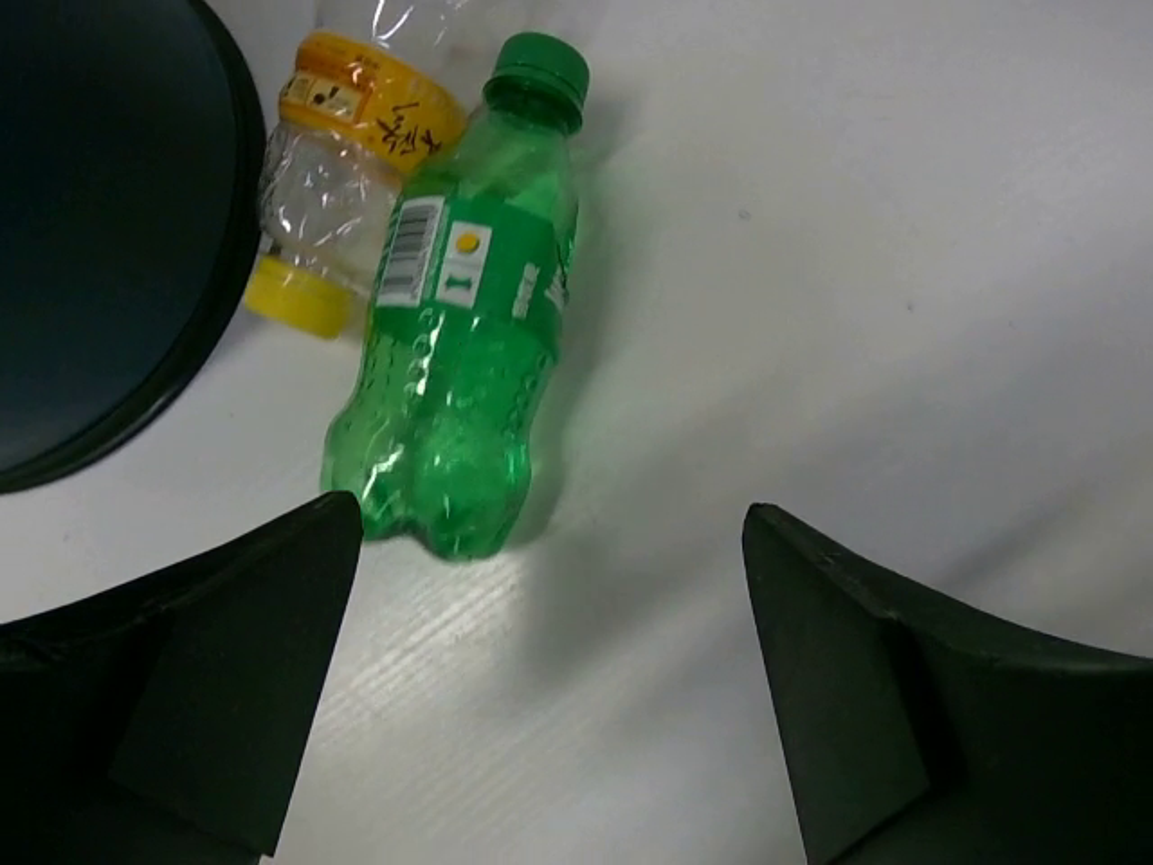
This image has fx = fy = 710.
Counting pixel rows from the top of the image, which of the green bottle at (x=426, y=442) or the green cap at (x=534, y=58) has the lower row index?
the green cap
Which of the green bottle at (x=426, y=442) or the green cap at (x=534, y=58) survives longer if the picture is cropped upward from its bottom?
the green cap
